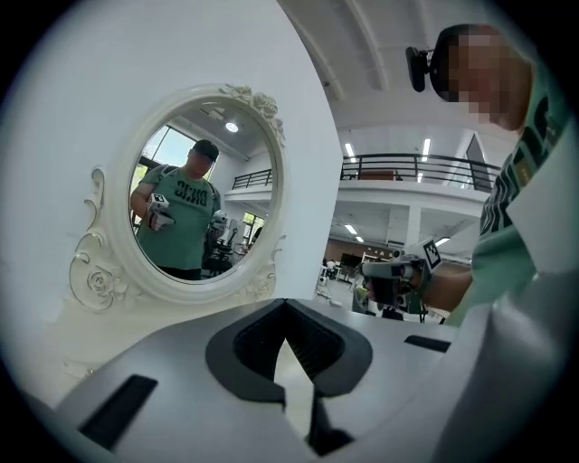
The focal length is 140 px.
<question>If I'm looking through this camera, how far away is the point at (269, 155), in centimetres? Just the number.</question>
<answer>47.3</answer>
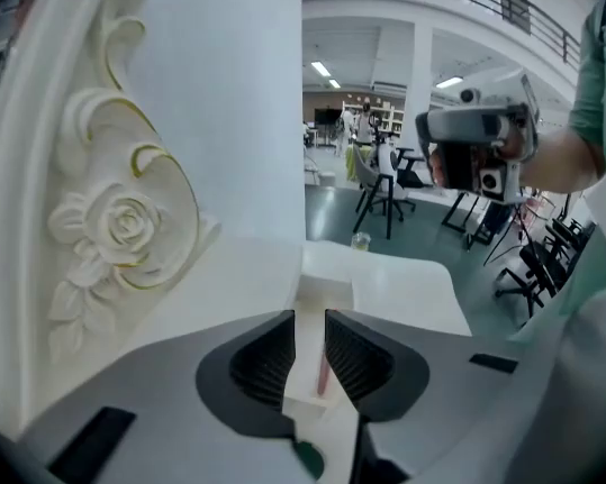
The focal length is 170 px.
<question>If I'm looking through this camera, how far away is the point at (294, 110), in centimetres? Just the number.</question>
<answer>47.0</answer>
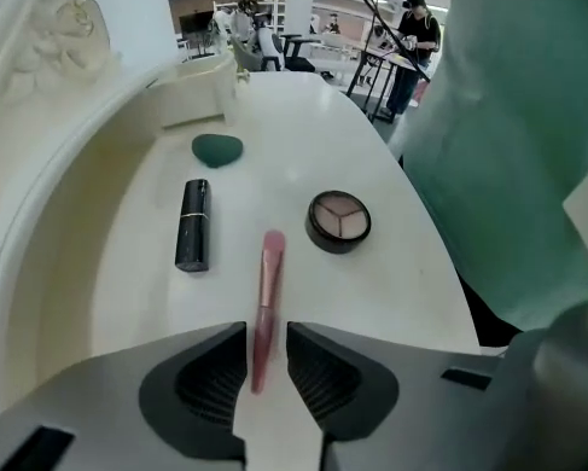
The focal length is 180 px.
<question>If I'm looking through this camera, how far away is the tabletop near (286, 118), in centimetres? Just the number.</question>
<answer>22.4</answer>
